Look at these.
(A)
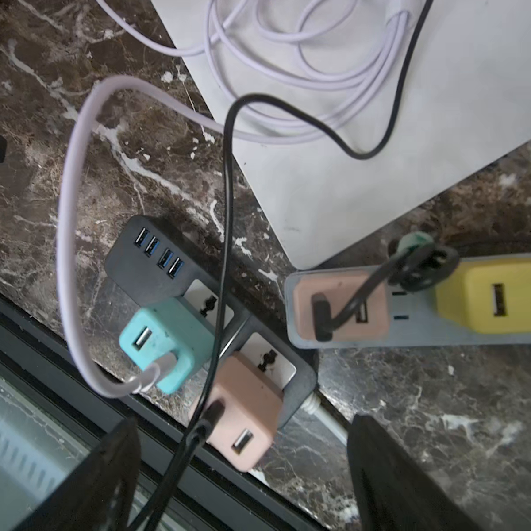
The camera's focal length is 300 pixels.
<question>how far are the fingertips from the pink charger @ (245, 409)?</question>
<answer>4.8 centimeters</answer>
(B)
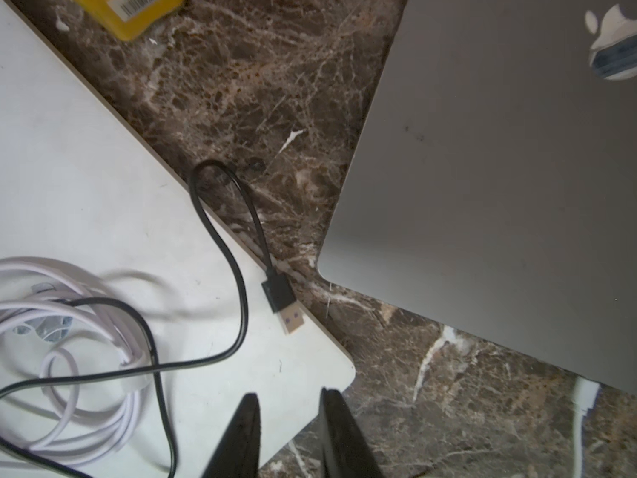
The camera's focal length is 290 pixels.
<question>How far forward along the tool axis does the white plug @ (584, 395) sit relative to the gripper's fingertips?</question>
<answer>5.4 centimeters</answer>
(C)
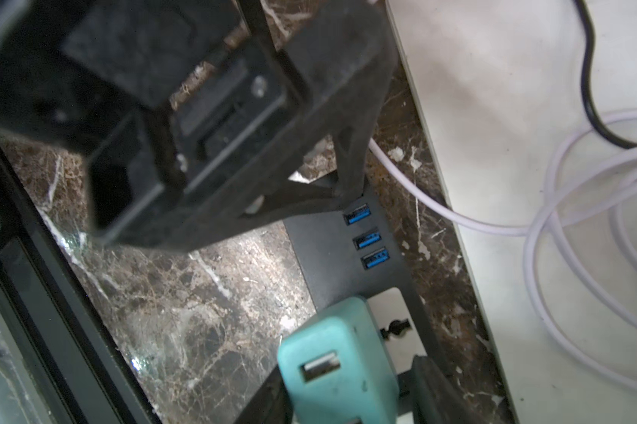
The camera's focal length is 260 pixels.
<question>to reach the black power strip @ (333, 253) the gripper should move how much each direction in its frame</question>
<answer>Left 1.1 centimeters, then up 2.1 centimeters, then forward 4.3 centimeters</answer>
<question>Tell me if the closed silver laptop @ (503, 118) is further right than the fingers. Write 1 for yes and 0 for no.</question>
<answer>1</answer>
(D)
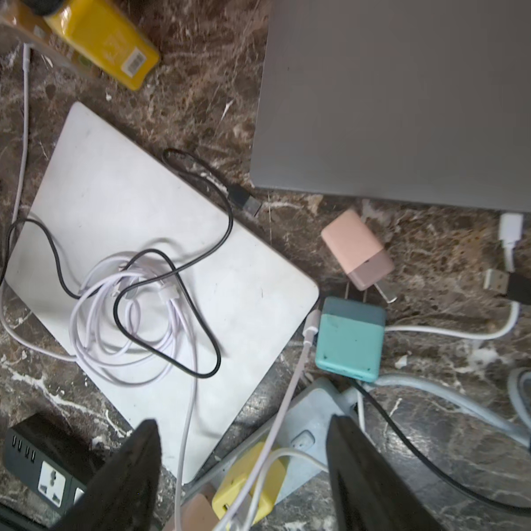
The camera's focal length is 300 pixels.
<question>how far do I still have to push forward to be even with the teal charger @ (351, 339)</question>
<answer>9.7 centimeters</answer>
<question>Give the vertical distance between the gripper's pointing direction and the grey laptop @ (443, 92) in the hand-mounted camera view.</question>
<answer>Up 9.5 centimeters</answer>
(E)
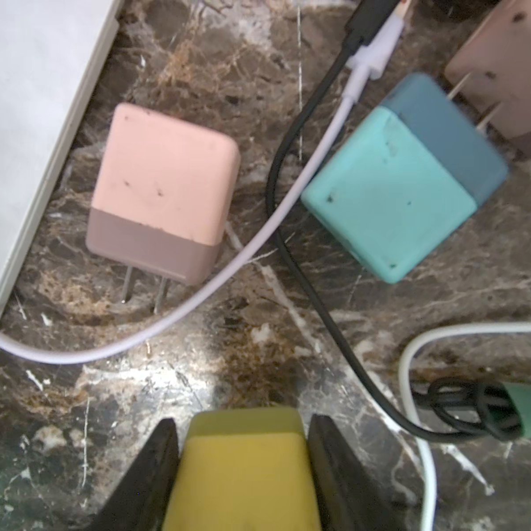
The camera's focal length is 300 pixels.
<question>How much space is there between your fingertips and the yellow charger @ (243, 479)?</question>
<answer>1.8 centimeters</answer>
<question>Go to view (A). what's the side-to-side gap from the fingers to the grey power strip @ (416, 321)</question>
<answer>Right 9.4 centimeters</answer>
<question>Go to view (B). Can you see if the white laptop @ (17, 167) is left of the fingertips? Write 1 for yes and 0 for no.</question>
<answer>1</answer>
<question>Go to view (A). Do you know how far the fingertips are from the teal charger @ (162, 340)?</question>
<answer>7.1 centimeters</answer>
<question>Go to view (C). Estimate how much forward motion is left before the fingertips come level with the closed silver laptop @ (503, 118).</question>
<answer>8.2 centimeters</answer>
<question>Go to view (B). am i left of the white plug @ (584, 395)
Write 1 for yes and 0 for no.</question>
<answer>1</answer>
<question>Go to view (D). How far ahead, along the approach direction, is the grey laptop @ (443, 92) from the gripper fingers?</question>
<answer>16.0 centimeters</answer>
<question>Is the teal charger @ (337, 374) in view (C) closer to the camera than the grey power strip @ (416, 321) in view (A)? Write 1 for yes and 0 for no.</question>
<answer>1</answer>
